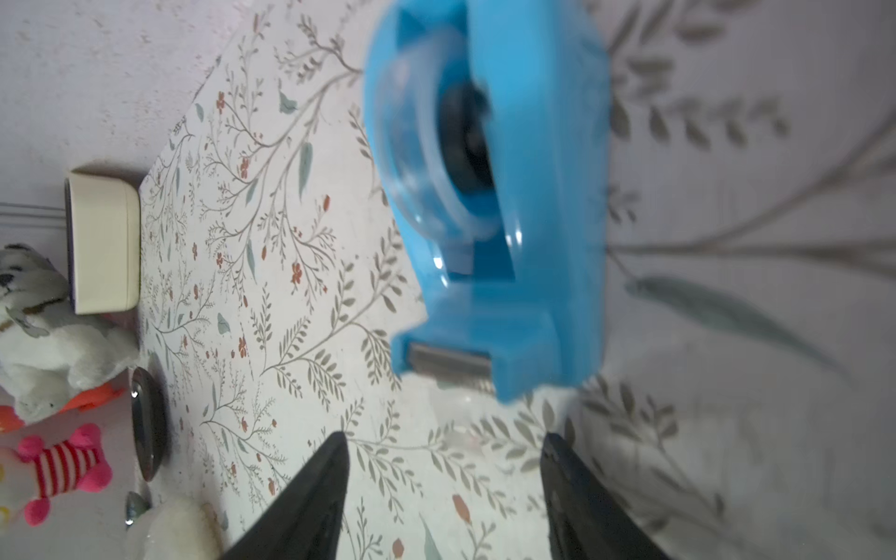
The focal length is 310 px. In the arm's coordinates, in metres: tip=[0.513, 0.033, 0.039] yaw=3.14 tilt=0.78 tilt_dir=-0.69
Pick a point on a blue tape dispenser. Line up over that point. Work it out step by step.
Blue tape dispenser: at (489, 193)
Going straight down, the gripper lands at: (487, 423)
Offset right in the image ≈ 0.021 m
Offset up in the image ≈ 0.068 m
Image right, in the arm's axes = (cos(yaw), sin(yaw)) = (cos(3.14), sin(3.14)) = (-1.000, 0.002)
Image up, in the arm's axes = (-sin(yaw), cos(yaw)) = (-0.002, -1.000)
Move = offset right * image right + offset up * image up = 0.021 * (-1.000, 0.002) + 0.068 * (-0.002, -1.000) = (-0.021, -0.068) m
New position = tip + move = (0.513, 0.033) + (-0.021, -0.068) = (0.492, -0.035) m
Length of the move = sqrt((-0.021)^2 + (-0.068)^2) = 0.071 m
Lined up before moving (within 0.02 m)? 0.071 >= 0.02, so no
